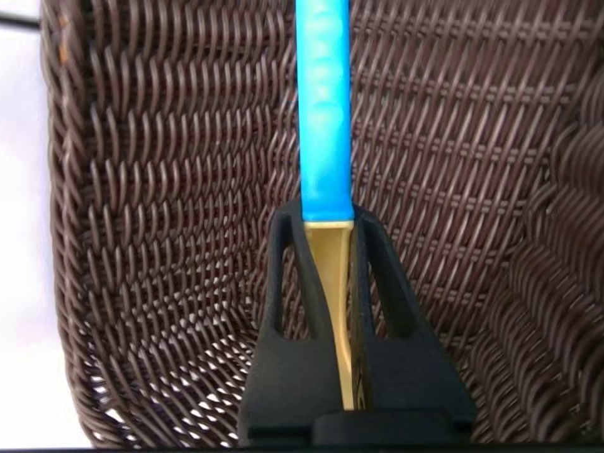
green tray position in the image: Green tray not visible
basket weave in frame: Yes
